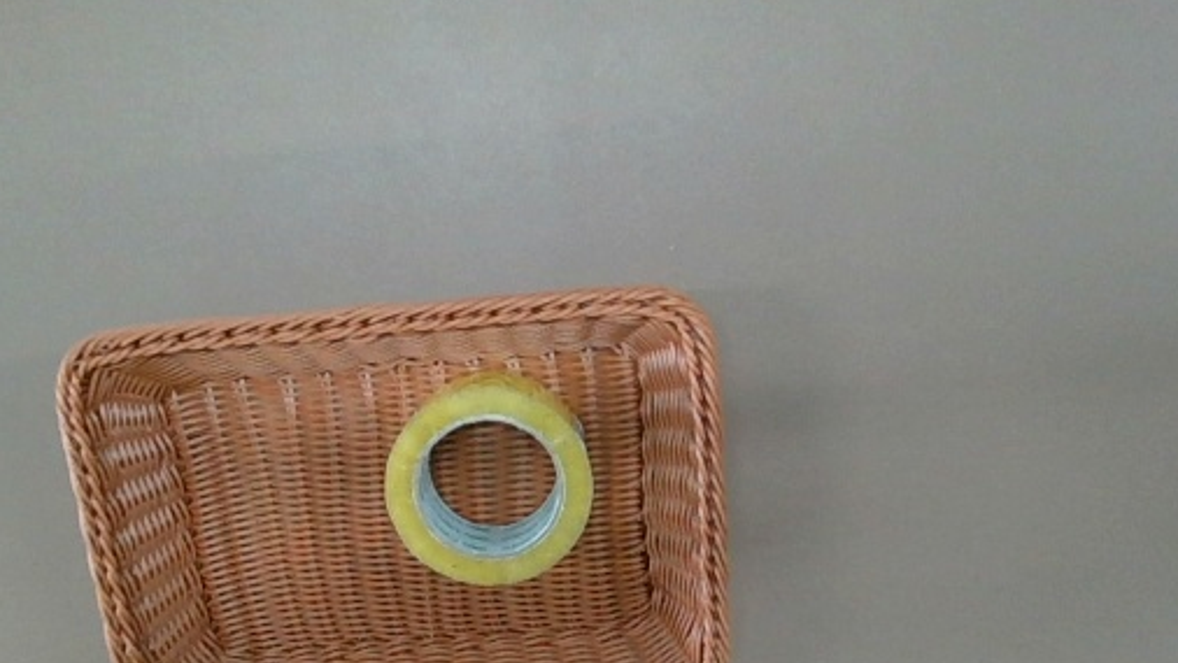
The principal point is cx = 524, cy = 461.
Query: From the gripper camera's point of view, where exactly is the tape? Please answer with x, y, z in centimetres using the axes x right, y up, z backward.
Result: (-3.1, -4.7, -48.4)
